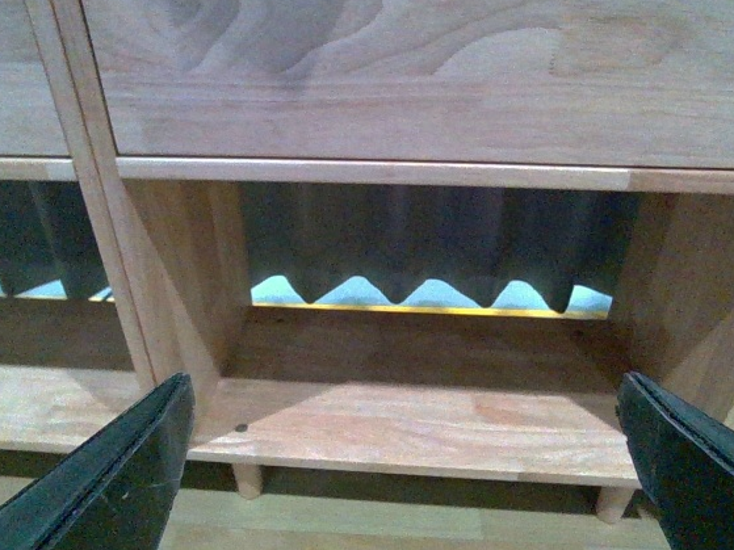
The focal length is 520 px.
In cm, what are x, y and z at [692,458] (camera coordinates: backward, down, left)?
(-8.2, 2.9, -5.1)

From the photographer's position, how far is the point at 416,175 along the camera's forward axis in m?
0.405

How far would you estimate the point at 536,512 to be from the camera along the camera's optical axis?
0.698m

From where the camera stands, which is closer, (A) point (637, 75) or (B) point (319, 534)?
(A) point (637, 75)

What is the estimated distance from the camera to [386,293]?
2.742 feet

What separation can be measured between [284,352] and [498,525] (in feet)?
1.216

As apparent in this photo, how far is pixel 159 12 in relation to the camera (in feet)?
1.187

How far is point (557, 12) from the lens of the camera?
0.342 m

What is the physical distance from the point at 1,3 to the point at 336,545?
652mm

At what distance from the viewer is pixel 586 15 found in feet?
1.121

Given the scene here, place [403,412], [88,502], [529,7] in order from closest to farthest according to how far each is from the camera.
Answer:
[88,502]
[529,7]
[403,412]

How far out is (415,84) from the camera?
36.6 cm

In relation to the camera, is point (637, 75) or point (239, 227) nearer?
point (637, 75)

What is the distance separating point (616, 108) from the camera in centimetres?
36.7

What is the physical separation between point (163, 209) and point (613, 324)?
25.80 inches

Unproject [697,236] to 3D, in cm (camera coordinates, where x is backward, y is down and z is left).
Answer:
(-55.4, -4.0, -35.0)

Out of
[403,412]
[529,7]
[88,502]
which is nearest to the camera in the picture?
[88,502]

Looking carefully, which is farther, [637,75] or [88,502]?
[637,75]

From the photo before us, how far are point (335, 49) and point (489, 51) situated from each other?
0.105 m

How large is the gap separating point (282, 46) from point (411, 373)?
485 mm

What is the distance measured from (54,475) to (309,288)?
0.767m

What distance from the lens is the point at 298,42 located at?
360mm

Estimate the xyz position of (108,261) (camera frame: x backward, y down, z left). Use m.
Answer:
(-0.468, -0.012, 0.234)
